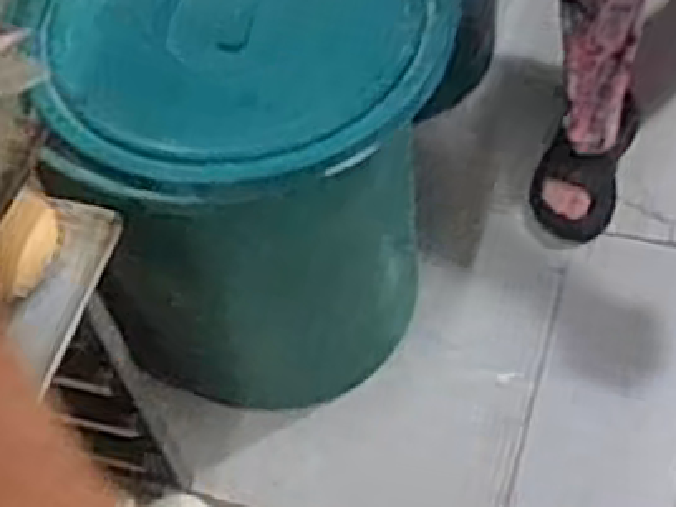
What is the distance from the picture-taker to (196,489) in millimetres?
1469

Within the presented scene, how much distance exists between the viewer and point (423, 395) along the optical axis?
1540 millimetres

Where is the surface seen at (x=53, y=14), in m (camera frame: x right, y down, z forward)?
(-0.288, -0.242, 1.248)

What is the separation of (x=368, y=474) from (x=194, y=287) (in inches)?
12.15

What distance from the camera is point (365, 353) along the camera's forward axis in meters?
1.556

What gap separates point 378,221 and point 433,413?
25.0 cm

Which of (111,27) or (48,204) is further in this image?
(111,27)

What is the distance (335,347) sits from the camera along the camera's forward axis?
1.548m

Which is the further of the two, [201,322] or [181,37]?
[201,322]

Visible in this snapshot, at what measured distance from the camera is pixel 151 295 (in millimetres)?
1476

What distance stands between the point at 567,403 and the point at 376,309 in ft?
0.869

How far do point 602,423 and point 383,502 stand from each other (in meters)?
0.287

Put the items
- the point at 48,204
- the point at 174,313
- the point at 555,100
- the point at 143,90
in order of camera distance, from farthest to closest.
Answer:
the point at 555,100 > the point at 174,313 > the point at 143,90 > the point at 48,204

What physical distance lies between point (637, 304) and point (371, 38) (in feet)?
1.841

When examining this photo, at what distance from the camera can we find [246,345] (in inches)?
59.71

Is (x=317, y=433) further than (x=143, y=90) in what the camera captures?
Yes

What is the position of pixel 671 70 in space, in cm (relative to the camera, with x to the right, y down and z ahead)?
(48.2, -26.4, 174.9)

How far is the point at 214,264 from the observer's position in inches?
59.01

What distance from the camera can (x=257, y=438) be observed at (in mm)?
1502

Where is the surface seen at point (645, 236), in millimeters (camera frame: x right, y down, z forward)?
(403, -23, 1599)

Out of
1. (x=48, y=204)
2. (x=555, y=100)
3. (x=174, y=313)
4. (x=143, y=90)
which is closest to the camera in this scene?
(x=48, y=204)

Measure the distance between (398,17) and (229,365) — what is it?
0.503m

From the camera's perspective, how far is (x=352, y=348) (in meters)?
1.553
